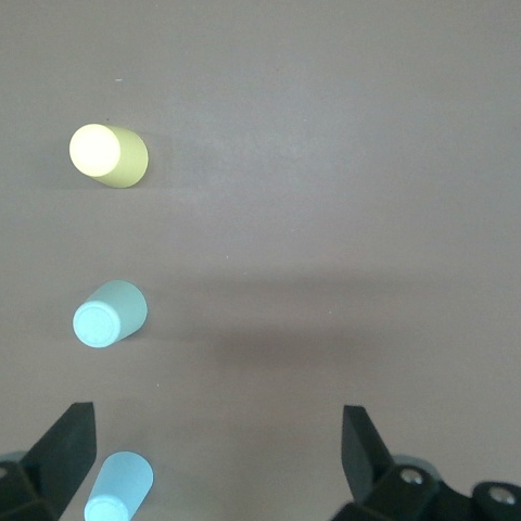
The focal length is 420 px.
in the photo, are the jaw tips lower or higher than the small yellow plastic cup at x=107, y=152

Lower.

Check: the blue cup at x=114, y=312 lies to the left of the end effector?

Yes.

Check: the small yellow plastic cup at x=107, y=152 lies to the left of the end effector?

Yes.

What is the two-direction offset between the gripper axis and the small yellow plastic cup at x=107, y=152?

138 mm to the left / 142 mm up.

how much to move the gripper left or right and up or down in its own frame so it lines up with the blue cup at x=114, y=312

143 mm to the left / 34 mm down.

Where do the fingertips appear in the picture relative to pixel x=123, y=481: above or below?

Above.

